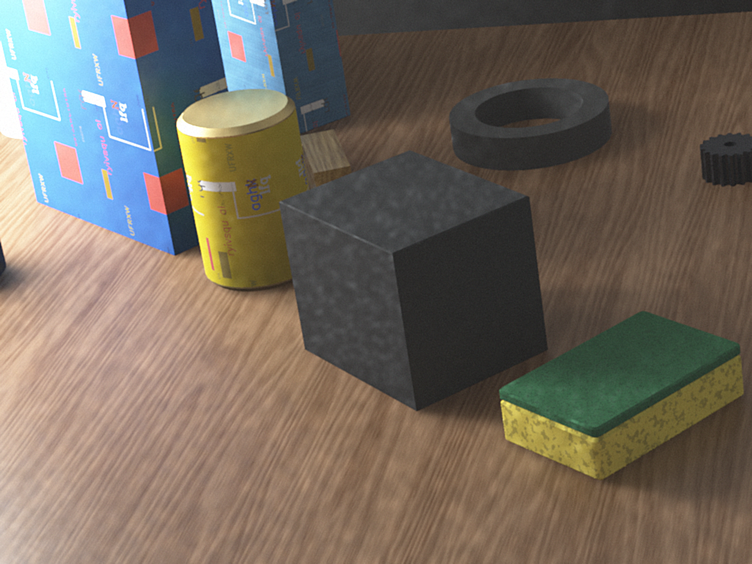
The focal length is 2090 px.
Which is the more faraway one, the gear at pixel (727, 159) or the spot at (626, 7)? spot at (626, 7)
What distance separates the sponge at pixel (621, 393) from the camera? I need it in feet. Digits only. 3.5
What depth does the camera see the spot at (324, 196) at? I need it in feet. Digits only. 3.9
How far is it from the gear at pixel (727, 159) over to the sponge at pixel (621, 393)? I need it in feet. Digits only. 1.1
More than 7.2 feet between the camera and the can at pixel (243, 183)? no
